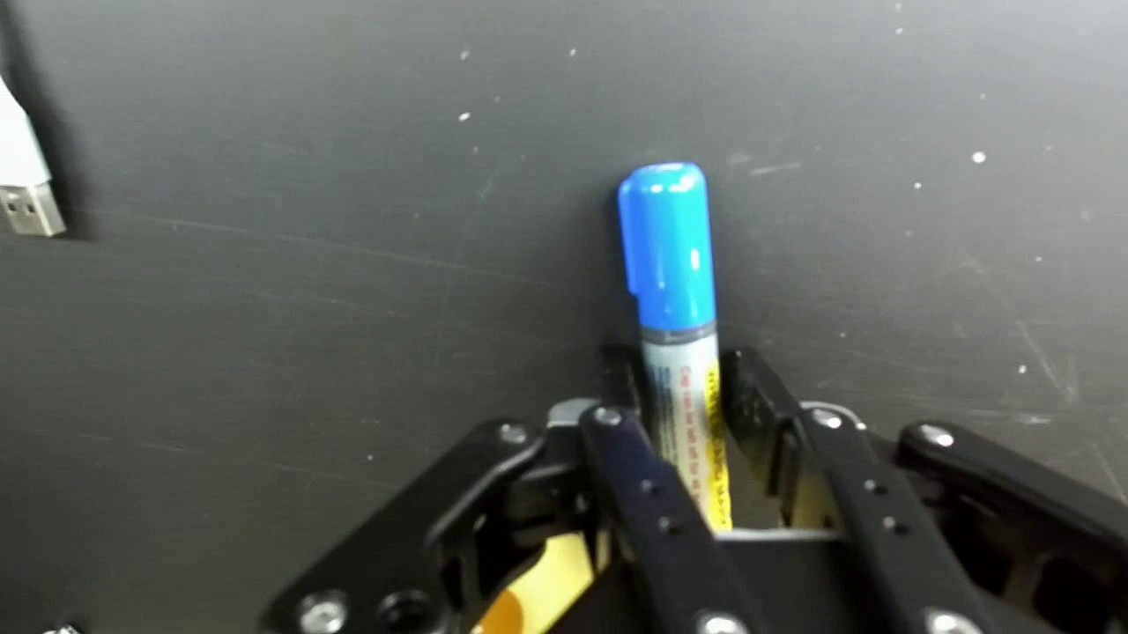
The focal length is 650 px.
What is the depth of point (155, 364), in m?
0.170
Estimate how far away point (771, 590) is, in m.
0.085
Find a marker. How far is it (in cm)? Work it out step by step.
Position in the image: (664, 201)
Edges: (642, 351), (718, 344)
Apparent size = √((718 - 642)² + (351 - 344)²) = 76 px
True size ≈ 1.8 cm
Depth = focal length × true size / apparent size = 650 × 1.8 / 76 = 15.4 cm
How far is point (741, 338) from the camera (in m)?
0.169
